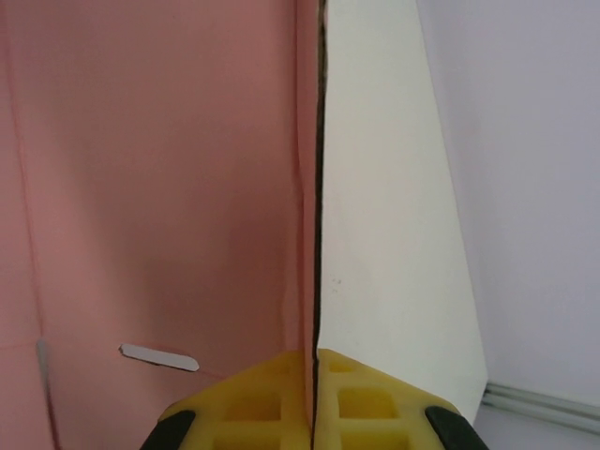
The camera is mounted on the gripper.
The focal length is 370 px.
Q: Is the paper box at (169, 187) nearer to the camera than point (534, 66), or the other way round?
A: the paper box at (169, 187)
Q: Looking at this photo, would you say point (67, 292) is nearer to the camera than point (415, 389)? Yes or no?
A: no
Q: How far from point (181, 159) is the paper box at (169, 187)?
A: 1.4 centimetres
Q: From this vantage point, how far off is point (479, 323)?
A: 52.9 centimetres
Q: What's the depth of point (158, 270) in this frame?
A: 15.9 centimetres
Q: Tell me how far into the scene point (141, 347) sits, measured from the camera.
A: 15.7 centimetres
